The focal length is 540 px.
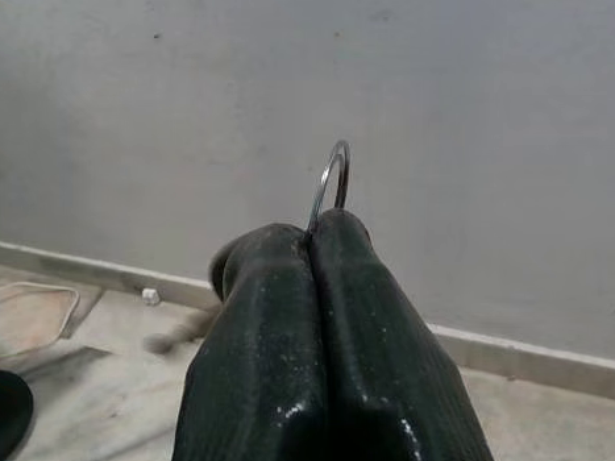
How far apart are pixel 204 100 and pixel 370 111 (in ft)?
0.977

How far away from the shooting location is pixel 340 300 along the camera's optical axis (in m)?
0.070

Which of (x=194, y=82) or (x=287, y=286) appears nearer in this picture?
(x=287, y=286)

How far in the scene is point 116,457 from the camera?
95.2 cm

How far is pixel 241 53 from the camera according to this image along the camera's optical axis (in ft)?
2.904

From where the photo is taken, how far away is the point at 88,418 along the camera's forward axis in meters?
1.025

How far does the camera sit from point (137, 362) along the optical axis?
1.130m

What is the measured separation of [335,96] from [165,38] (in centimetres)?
31.3

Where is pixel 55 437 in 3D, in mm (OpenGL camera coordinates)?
(-478, -393, -990)

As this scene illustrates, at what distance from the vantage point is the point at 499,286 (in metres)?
0.960

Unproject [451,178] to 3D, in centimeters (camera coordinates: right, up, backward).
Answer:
(23.0, 8.5, -88.5)

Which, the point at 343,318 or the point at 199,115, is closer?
the point at 343,318

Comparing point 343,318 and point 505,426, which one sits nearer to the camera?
point 343,318

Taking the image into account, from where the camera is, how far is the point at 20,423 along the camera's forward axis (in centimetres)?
99.5

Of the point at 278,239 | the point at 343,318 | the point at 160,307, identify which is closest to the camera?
the point at 343,318

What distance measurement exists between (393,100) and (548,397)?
1.999ft

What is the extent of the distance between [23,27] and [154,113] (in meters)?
0.305

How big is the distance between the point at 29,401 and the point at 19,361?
5.97 inches

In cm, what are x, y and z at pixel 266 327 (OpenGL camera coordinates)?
(-0.5, -1.1, -6.3)

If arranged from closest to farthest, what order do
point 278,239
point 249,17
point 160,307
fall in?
point 278,239 → point 249,17 → point 160,307

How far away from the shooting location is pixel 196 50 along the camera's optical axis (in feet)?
2.965

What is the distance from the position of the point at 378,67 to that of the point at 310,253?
80.0 cm

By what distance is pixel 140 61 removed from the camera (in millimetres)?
944
